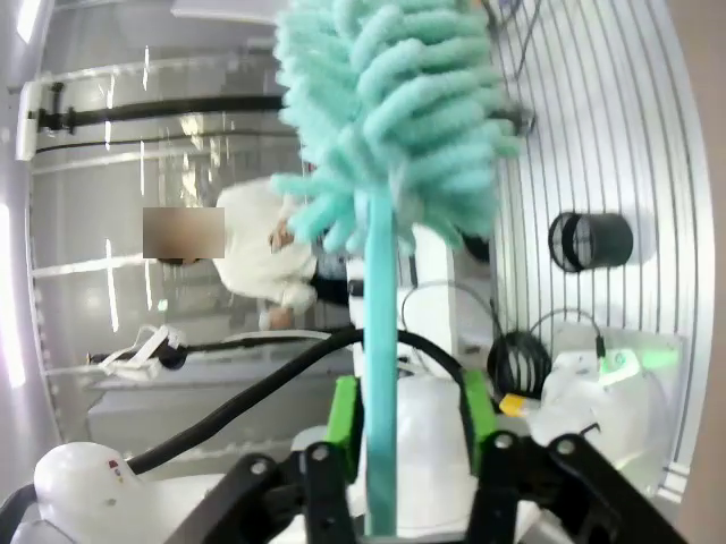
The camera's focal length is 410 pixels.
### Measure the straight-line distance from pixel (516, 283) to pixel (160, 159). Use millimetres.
Estimated: 2315 mm.

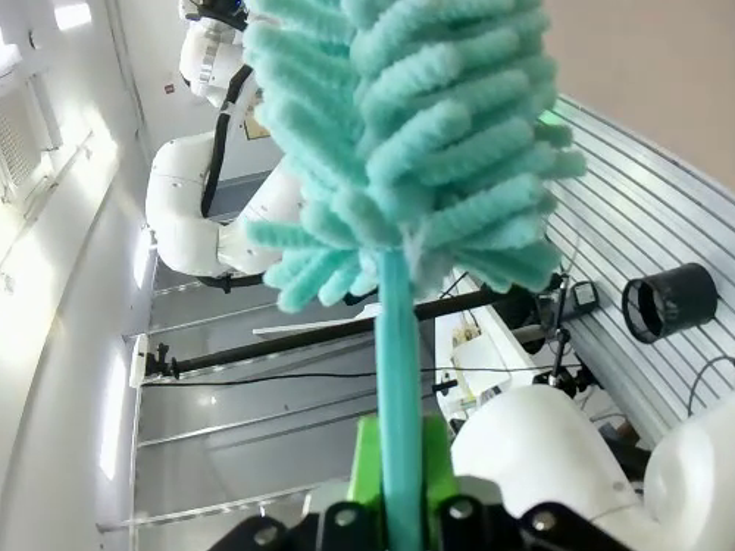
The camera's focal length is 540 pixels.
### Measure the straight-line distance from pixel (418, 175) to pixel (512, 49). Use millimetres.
Estimated: 41 mm.

